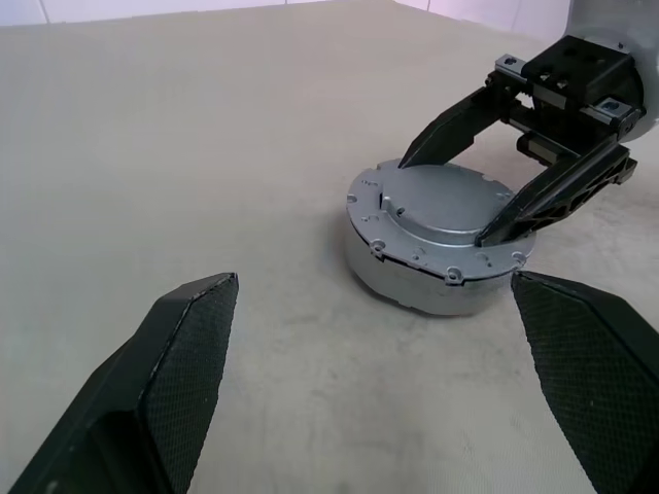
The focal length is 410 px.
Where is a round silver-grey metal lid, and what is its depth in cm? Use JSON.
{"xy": [419, 216], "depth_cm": 18.0}
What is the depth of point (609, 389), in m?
0.067
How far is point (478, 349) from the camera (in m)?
0.164
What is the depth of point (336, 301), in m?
0.179
